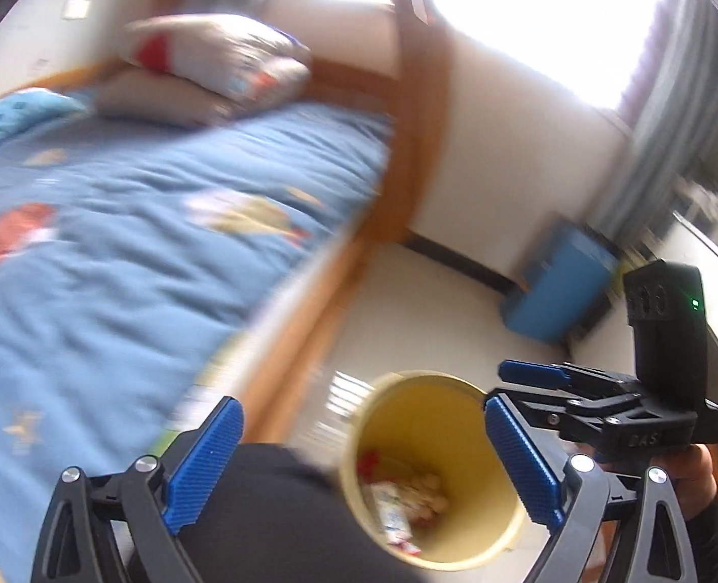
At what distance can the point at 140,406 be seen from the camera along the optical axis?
167mm

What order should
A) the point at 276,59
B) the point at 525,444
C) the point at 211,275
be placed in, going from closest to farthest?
the point at 525,444 < the point at 211,275 < the point at 276,59

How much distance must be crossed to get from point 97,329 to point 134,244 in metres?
0.110

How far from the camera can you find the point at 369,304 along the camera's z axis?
0.952m

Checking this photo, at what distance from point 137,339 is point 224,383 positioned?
0.083m

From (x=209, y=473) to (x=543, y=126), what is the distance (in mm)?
1245

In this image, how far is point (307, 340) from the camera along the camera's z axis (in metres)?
0.393

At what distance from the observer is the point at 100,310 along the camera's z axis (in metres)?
0.195

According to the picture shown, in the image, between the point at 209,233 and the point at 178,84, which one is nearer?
the point at 209,233

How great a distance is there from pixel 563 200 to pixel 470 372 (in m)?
0.763

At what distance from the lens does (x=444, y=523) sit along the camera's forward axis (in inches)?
17.30

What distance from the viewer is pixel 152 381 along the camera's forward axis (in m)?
0.183

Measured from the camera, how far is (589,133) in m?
0.806

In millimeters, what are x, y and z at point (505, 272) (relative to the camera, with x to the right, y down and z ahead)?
(620, -89, 1218)

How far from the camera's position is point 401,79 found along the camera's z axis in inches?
17.85

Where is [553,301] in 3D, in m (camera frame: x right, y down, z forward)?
(0.702, 0.026, 0.974)

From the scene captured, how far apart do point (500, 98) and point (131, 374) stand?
3.951 feet

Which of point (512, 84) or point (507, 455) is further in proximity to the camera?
point (512, 84)

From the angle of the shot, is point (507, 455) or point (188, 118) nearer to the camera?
point (507, 455)

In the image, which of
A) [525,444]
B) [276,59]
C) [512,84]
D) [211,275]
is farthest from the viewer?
[512,84]

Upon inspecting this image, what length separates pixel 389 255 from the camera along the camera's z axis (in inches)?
47.28

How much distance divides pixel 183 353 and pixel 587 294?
3.944 feet

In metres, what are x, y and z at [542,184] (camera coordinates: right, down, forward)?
(0.685, -0.415, 0.980)
